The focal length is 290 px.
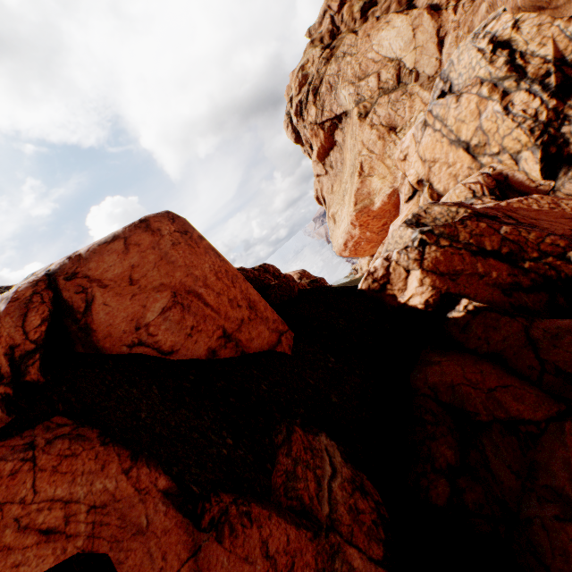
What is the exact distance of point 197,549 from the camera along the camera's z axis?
4254 millimetres

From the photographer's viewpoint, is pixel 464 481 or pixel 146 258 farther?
pixel 146 258

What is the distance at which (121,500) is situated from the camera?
4.40m

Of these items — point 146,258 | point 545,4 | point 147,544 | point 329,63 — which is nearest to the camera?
point 147,544

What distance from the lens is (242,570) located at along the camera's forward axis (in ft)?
13.4

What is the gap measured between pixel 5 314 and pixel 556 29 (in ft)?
73.7

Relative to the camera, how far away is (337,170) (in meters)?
33.8

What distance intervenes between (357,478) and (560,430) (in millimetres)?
3679

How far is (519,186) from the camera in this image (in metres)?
13.5

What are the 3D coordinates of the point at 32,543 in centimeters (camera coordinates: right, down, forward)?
(-353, 359, 398)

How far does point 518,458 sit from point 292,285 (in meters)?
6.81

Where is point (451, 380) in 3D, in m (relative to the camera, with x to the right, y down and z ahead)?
(3.90, 2.22, 6.73)

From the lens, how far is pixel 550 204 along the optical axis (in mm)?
11086

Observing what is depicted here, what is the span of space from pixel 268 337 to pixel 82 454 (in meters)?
4.11

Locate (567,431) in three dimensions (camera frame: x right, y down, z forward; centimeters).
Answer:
(484, 250, 493)

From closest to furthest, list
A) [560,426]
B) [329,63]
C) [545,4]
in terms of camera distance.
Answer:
[560,426], [545,4], [329,63]

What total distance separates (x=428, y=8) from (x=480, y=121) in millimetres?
17097

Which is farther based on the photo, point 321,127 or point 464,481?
point 321,127

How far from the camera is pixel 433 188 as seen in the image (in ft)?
60.3

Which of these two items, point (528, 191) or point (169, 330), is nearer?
point (169, 330)

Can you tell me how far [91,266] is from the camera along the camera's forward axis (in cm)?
657

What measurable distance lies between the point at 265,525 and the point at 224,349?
3.37m

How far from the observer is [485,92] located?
1452 centimetres
